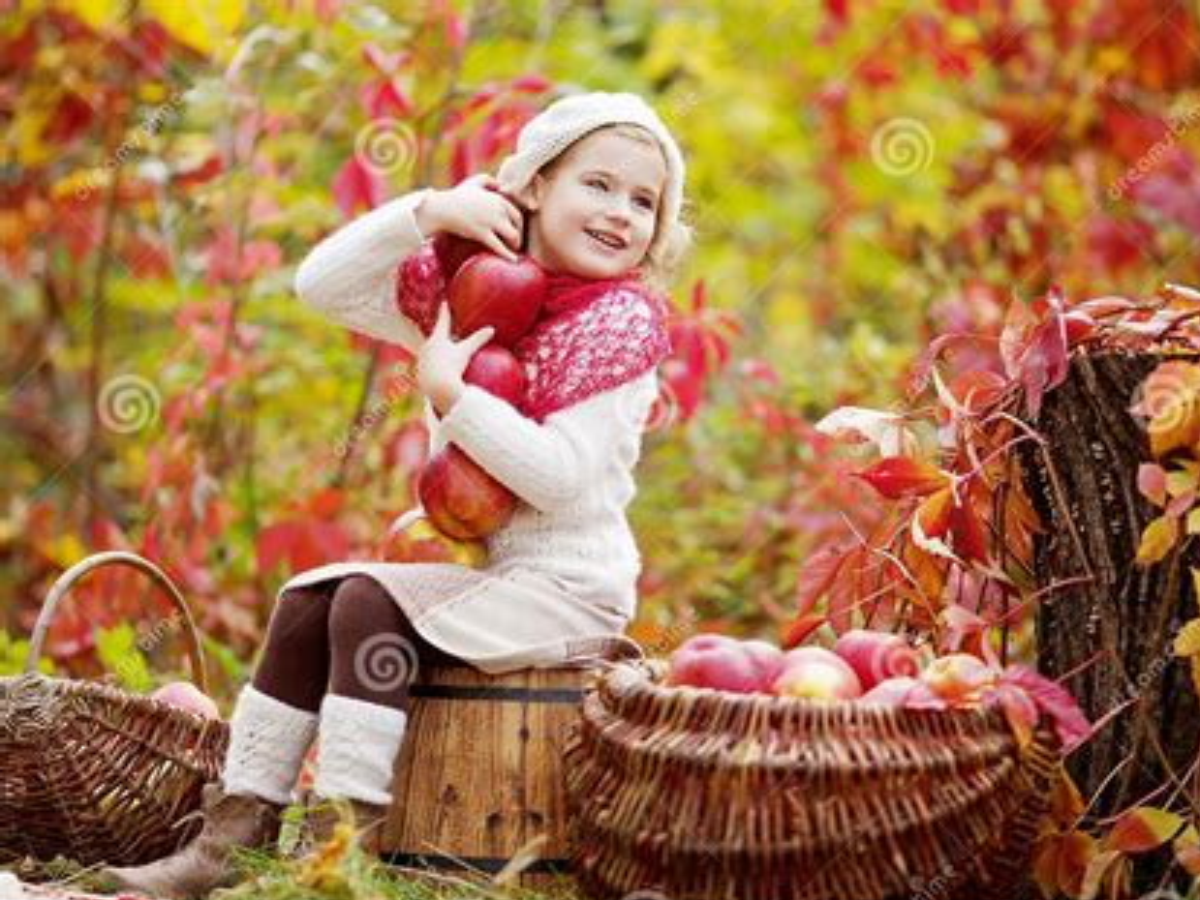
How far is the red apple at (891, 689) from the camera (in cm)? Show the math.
Opposite edges: (862, 699), (923, 686)
Physical span: about 7.9 cm
Span in pixels = sqrt((923 - 862)^2 + (699 - 686)^2) = 62 px
Focal length: about 2310 px
Distance from the camera = focal length * physical span / span in pixels = 2310 * 7.9 / 62 = 294.3 cm
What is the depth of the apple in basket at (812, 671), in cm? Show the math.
Opposite edges: (772, 684), (862, 691)
Physical span: about 11.5 cm
Span in pixels = sqrt((862 - 772)^2 + (691 - 684)^2) = 90 px
Distance from the camera = focal length * physical span / span in pixels = 2310 * 11.5 / 90 = 295.2 cm
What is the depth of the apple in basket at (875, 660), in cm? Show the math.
Opposite edges: (835, 652), (917, 652)
Physical span: about 11.0 cm
Span in pixels = 917 - 835 = 82 px
Distance from the camera = focal length * physical span / span in pixels = 2310 * 11.0 / 82 = 309.9 cm
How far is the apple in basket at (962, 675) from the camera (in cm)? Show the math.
Opposite edges: (920, 677), (996, 677)
Physical span: about 9.5 cm
Span in pixels = 996 - 920 = 76 px
Distance from the camera = focal length * physical span / span in pixels = 2310 * 9.5 / 76 = 288.8 cm
